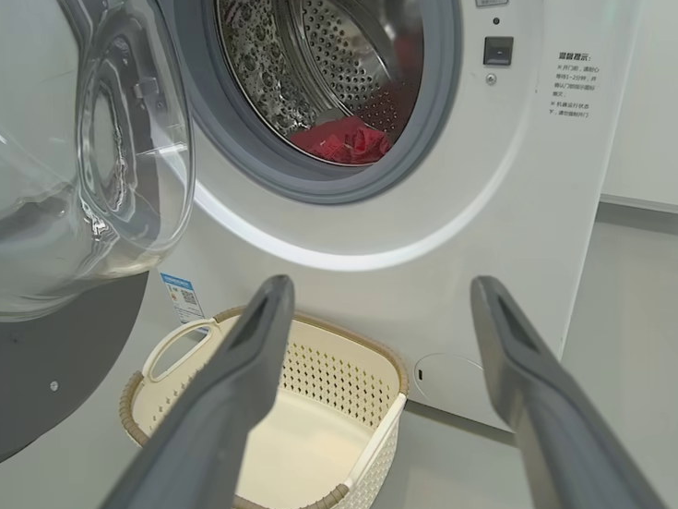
Prompt: What is the distance between the surface at (632, 327) and the blue label at pixel (180, 295), measured point to point? (in inches) Just the number.
Response: 27.6

Prompt: Is the blue label at pixel (180, 295) or the surface at (545, 129) the nearer one?
Response: surface at (545, 129)

Prompt: Camera-to-surface at (632, 327) range? (in inches) Just the number.
Response: 26.8

Prompt: am i right that the surface at (137, 391) is further from camera than the surface at (29, 401)
Response: Yes

Prompt: please estimate depth for the surface at (437, 47)
(in inches) Just the number.
Response: 13.9

